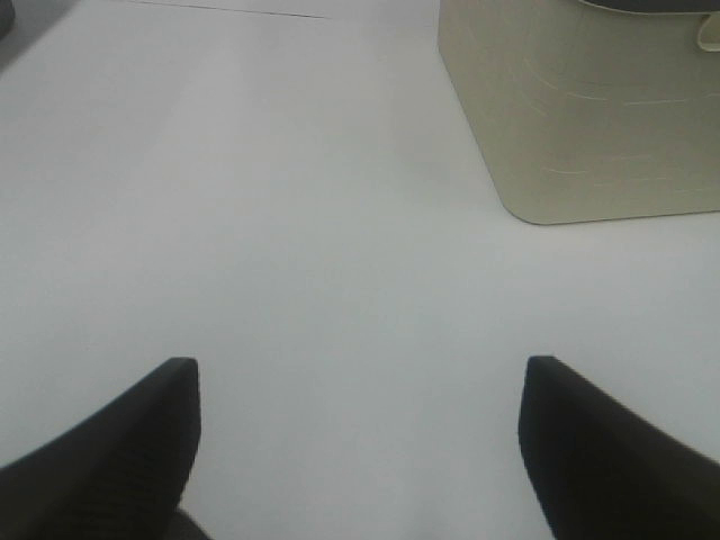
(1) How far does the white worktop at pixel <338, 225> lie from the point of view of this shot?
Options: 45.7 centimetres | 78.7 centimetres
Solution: 45.7 centimetres
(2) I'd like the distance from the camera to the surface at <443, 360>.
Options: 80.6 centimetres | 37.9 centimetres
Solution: 37.9 centimetres
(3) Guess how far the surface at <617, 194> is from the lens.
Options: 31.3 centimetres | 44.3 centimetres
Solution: 44.3 centimetres
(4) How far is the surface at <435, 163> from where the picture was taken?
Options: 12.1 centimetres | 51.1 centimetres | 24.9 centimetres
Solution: 51.1 centimetres
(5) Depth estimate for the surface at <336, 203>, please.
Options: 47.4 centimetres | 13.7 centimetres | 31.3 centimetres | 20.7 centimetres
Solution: 47.4 centimetres
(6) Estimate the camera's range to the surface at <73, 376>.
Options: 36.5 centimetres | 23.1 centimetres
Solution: 36.5 centimetres
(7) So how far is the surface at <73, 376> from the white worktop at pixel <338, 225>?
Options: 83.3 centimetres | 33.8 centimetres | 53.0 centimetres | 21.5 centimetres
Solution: 21.5 centimetres
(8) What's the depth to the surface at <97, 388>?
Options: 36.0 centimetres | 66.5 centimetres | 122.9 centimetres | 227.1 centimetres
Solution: 36.0 centimetres
